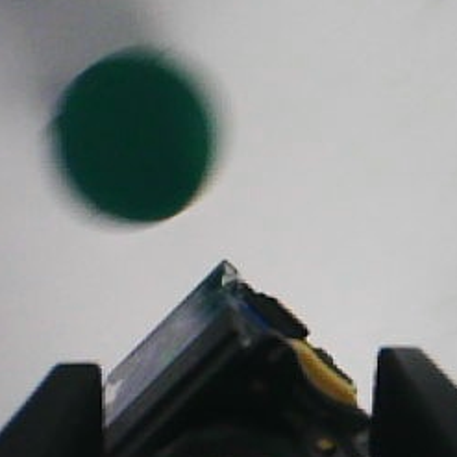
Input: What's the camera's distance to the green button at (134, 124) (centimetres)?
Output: Roughly 20.5 centimetres
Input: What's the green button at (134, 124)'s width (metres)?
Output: Roughly 0.035 metres
